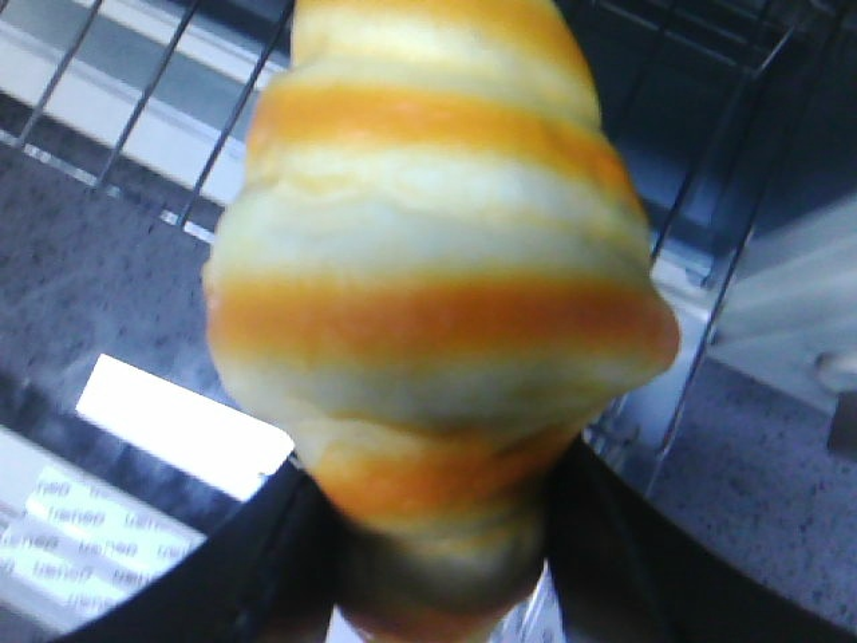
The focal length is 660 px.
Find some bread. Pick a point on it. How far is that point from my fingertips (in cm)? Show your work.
Where the fingertips would meet: pixel (441, 486), depth ≈ 11.7 cm
Bread: pixel (433, 298), depth ≈ 7.4 cm
Forward = object depth - fingertip depth = 7.4 - 11.7 = -4.3 cm
Right of the fingertips ≈ -0.2 cm
Down from the fingertips ≈ -3.3 cm
Straight-line distance = √(forward² + right² + down²) = √((-4.3)² + (-0.2)² + (-3.3)²) = 5.4 cm
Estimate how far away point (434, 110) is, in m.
0.08
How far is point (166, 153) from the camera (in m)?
0.21
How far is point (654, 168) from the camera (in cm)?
22.8
